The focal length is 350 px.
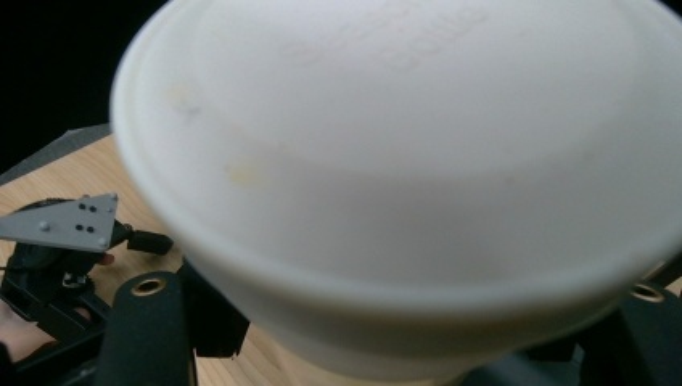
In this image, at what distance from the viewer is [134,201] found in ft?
1.289

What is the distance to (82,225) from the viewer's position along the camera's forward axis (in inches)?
10.79

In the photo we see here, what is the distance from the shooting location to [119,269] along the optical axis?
0.348 metres

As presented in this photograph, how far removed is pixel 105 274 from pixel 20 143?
0.915 m

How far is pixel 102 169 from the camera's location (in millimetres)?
428

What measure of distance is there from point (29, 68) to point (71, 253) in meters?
0.906

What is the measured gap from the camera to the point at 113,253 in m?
0.359

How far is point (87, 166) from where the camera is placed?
1.410ft

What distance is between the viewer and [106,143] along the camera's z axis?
46.0 centimetres

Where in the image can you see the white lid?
(402, 151)

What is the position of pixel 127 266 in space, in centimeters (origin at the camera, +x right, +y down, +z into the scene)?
(-21.3, 7.3, 35.0)

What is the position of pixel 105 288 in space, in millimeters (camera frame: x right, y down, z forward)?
(-226, 91, 334)

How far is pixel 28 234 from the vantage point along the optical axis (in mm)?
268
